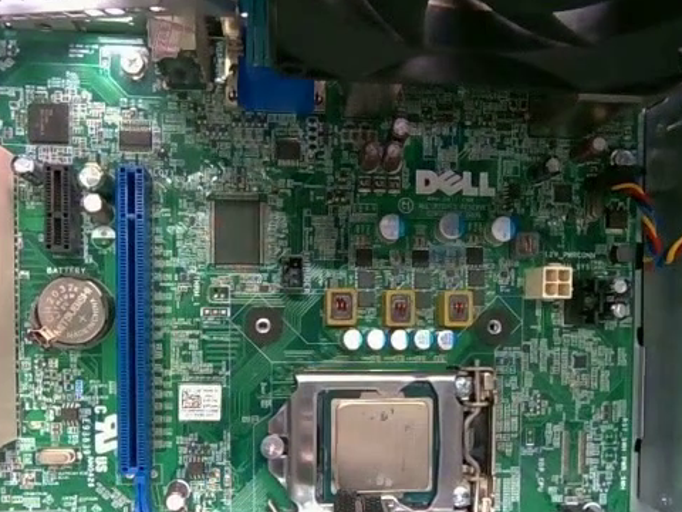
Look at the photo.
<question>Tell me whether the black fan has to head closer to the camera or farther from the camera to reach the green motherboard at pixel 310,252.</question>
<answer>farther</answer>
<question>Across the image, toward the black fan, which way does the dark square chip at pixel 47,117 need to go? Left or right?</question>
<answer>right</answer>
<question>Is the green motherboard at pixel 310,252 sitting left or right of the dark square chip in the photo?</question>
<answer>right</answer>
